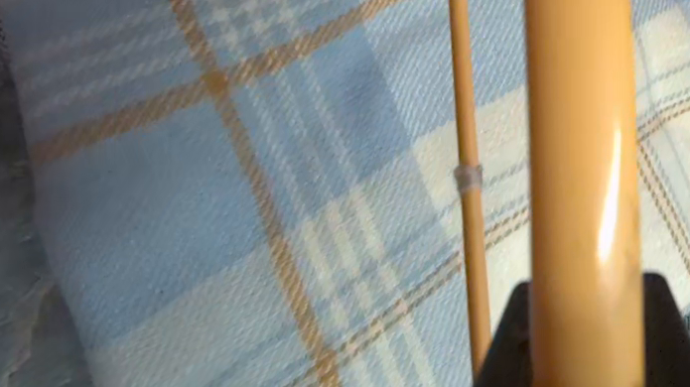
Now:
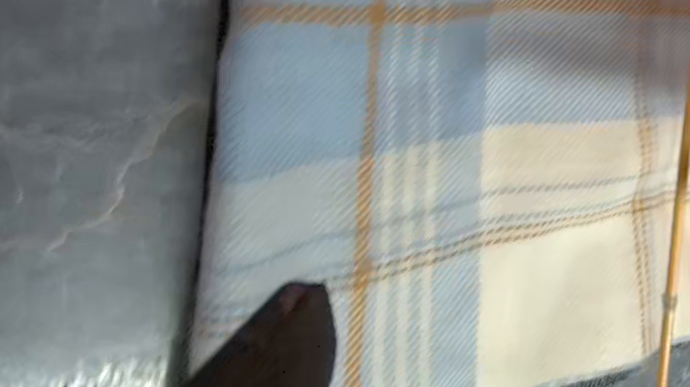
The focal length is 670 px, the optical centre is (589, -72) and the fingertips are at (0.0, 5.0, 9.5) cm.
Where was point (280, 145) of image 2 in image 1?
[153, 276]
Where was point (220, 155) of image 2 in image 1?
[78, 320]
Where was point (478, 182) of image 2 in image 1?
[428, 202]
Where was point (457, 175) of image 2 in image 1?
[398, 207]
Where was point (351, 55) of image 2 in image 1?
[203, 140]
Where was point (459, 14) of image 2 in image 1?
[321, 39]
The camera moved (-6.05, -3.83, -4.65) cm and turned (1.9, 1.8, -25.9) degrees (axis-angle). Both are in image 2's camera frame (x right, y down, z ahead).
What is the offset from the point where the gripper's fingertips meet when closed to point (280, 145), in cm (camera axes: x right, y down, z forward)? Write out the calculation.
Match in image 1: (153, 276)
Lens distortion: small
Without the rotation = (153, 276) rotated by (-1.9, -1.8, 25.9) degrees = (-1, 72)
Parallax in x = -1 − 280 = -281 px
Pixels from centre = -1 − 589 = -590 px
Depth = (focal length × move right − pixels from centre × move ahead) ÷ parallax = (670 × (-6.05) − (-590) × (-4.65)) ÷ (-281) = (-4053.5 − 2743.5) ÷ (-281) = -6797 ÷ (-281) = 24.2 cm
Right of the camera ≈ -11.2 cm
Down from the camera ≈ 7.4 cm
Offset = (right, down, depth) − fingertips = (-11.2, 7.4, 24.2) − (0.0, 5.0, 9.5) = (-11.2, 2.4, 14.7) cm
Between the fingers? no
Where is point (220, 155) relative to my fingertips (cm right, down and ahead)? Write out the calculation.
Match in image 1: (78, 320)
Lens distortion: small
Without the rotation = (78, 320) rotated by (-1.9, -1.8, 25.9) degrees = (-95, 80)
Parallax in x = -95 − 220 = -315 px
Pixels from centre = -95 − 589 = -684 px
Depth = (focal length × move right − pixels from centre × move ahead) ÷ parallax = (670 × (-6.05) − (-684) × (-4.65)) ÷ (-315) = (-4053.5 − 3180.6) ÷ (-315) = -7234.1 ÷ (-315) = 23.0 cm
Right of the camera ≈ -12.7 cm
Down from the camera ≈ 7.3 cm
Offset = (right, down, depth) − fingertips = (-12.7, 7.3, 23.0) − (0.0, 5.0, 9.5) = (-12.7, 2.3, 13.5) cm
Between the fingers? no
